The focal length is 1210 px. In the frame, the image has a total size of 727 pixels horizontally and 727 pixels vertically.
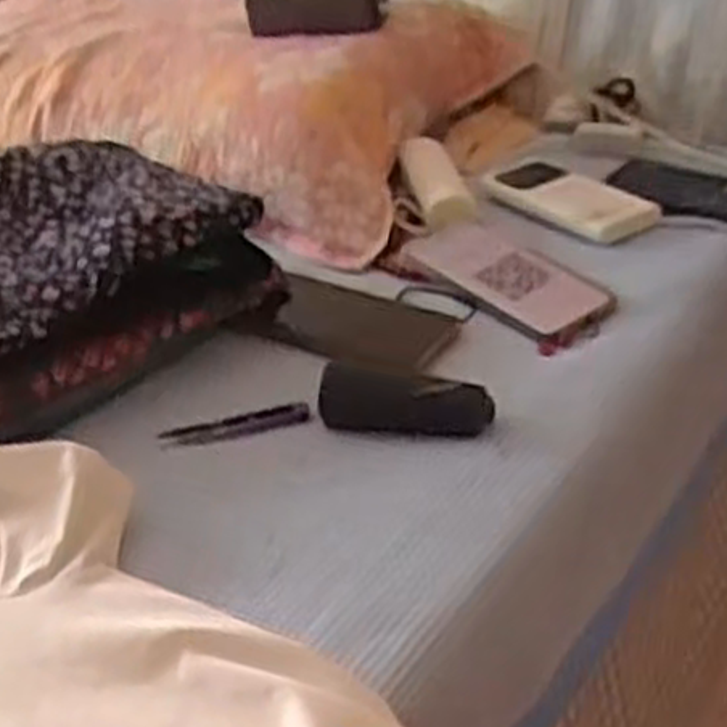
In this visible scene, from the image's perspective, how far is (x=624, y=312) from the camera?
0.920m

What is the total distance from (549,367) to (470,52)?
0.463 metres

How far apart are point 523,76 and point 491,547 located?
2.112 ft

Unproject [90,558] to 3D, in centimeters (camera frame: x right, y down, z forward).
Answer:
(-15.2, 10.9, 65.6)

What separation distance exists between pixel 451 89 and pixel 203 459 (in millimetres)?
578

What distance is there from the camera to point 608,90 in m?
1.203

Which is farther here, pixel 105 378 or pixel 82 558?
pixel 105 378

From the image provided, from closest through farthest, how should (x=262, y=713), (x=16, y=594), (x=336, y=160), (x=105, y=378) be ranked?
(x=262, y=713) < (x=16, y=594) < (x=105, y=378) < (x=336, y=160)

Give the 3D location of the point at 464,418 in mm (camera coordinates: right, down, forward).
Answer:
(63, 36, 786)

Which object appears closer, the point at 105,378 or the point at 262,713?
the point at 262,713

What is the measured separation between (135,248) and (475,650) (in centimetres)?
35.3

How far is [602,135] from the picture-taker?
3.798ft

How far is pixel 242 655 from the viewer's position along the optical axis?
1.913ft

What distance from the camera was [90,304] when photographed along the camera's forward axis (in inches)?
31.24

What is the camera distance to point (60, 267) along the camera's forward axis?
2.671 feet

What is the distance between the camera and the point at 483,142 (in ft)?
3.862

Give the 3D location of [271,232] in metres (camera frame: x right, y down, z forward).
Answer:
(-0.080, -0.112, 1.043)

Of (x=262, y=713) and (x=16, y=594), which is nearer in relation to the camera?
(x=262, y=713)

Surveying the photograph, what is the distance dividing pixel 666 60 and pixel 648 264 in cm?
32.9

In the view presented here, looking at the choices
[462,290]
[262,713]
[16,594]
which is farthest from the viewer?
[462,290]

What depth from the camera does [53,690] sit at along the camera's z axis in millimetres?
580

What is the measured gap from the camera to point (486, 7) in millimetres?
1251

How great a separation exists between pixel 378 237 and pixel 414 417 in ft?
0.844
